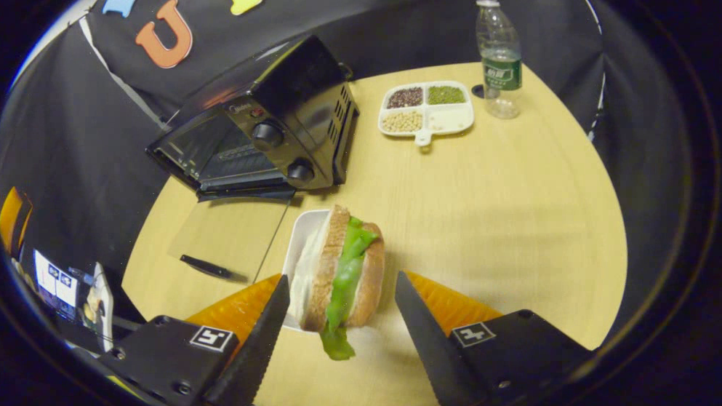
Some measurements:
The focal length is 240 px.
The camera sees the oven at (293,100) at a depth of 23.9 centimeters.
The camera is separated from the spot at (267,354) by 8.4 centimeters.
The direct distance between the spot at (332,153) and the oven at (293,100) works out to 10.5 centimeters.
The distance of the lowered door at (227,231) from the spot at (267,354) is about 36.6 centimeters.
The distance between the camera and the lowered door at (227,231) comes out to 38.6 centimeters.
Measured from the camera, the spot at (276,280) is 13.2 centimeters away.
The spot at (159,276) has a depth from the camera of 39.6 centimeters.
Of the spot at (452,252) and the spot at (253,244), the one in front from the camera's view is the spot at (452,252).
